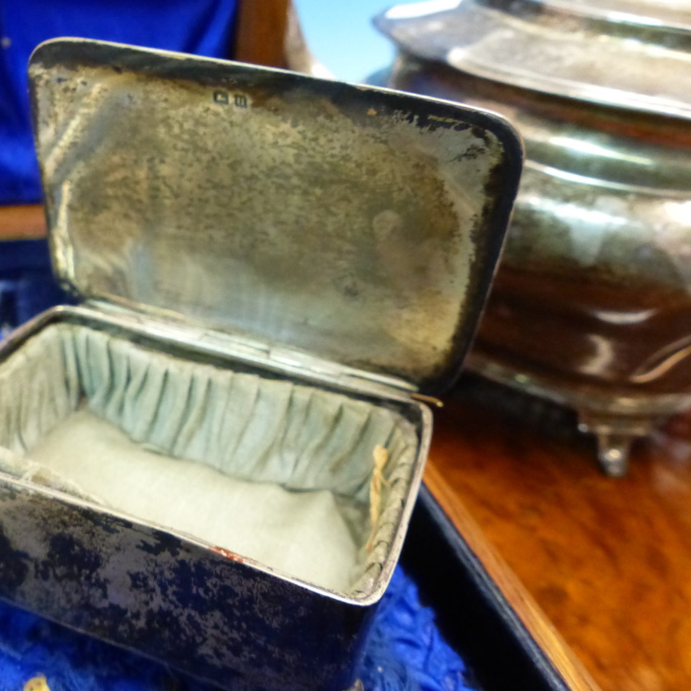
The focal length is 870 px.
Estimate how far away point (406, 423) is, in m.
0.16
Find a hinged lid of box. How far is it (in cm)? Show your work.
Pixel: (272, 204)
Edge pixels: (36, 138), (493, 263)
Size in pixels = sqrt((493 - 36)^2 + (263 - 138)^2) = 474 px
Real size ≈ 8.6 cm
Depth = focal length * real size / size in pixels = 870 * 8.6 / 474 = 15.8 cm
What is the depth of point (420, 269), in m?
0.15
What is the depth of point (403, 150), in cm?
14.4
